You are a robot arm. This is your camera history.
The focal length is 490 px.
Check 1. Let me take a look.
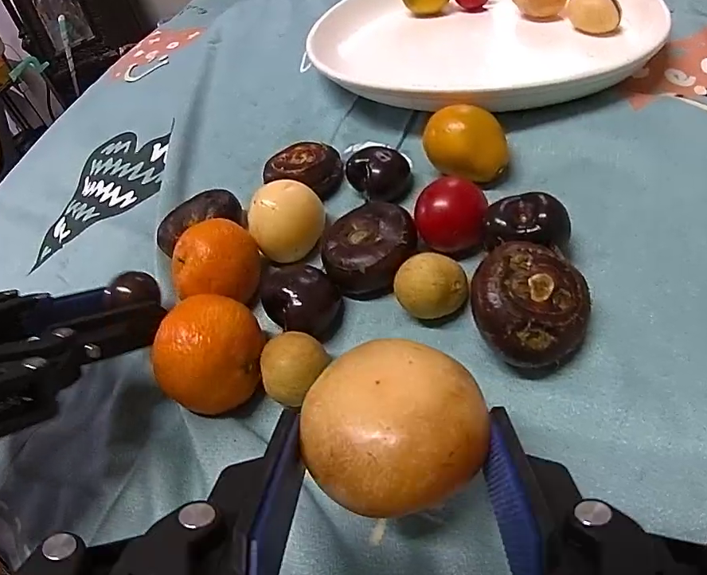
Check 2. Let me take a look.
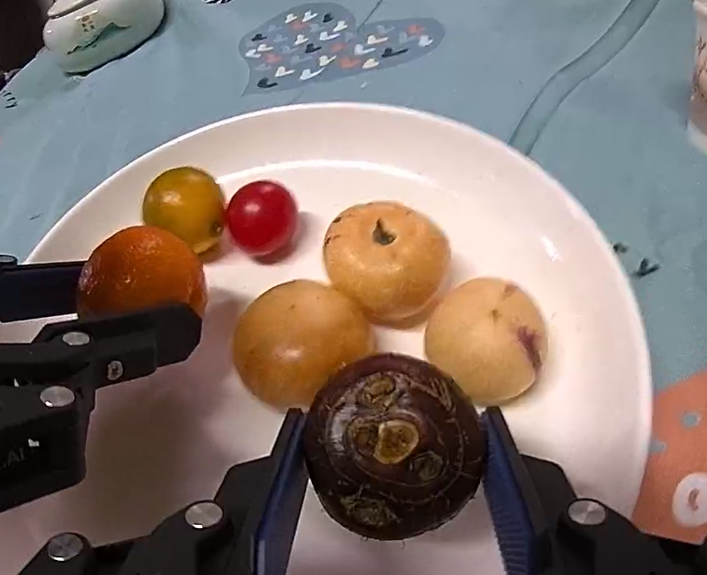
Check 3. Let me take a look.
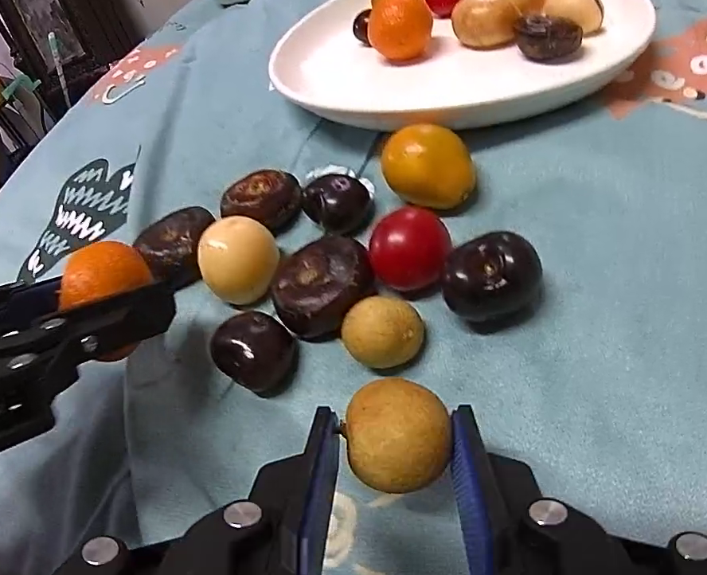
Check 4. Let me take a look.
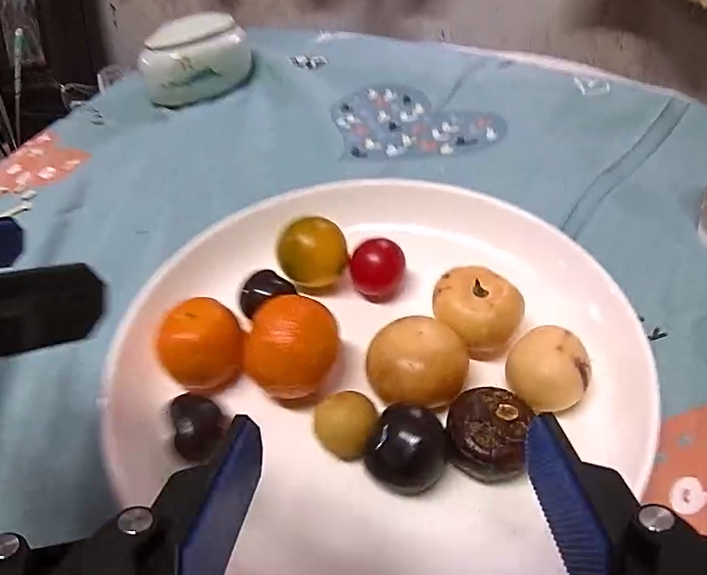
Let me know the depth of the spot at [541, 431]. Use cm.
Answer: The spot at [541, 431] sits about 10.4 cm away.
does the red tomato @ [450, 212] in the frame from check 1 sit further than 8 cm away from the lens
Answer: Yes.
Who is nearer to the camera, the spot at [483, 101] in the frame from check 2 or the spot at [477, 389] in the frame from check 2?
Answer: The spot at [477, 389] in the frame from check 2 is closer.
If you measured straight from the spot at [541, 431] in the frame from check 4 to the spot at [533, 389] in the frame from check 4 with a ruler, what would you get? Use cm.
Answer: Somewhere around 10.1 cm.
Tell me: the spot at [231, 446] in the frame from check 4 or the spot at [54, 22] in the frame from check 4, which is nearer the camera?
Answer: The spot at [231, 446] in the frame from check 4.
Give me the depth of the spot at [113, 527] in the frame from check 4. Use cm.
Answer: Somewhere near 7.1 cm.
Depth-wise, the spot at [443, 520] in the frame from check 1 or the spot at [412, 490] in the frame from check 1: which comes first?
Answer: The closer one is the spot at [412, 490] in the frame from check 1.
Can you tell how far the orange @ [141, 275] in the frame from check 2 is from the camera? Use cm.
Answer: It's about 14.5 cm away.
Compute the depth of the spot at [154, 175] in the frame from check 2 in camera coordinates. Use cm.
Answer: Somewhere near 22.3 cm.
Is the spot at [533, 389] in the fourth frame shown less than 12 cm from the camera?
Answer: No.
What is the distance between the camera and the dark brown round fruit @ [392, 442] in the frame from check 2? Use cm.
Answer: I'd estimate 9.9 cm.
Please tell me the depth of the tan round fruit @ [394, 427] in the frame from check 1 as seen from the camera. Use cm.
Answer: About 9.8 cm from the camera.
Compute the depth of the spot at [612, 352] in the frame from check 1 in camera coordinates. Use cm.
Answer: Its depth is about 15.4 cm.
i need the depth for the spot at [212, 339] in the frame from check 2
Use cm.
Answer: The camera is 18.7 cm from the spot at [212, 339] in the frame from check 2.
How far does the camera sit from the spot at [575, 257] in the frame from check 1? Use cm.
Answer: It's 18.4 cm away.
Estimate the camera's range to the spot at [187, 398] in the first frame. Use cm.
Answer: Depth: 17.6 cm.
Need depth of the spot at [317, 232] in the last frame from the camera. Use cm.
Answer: About 25.7 cm from the camera.
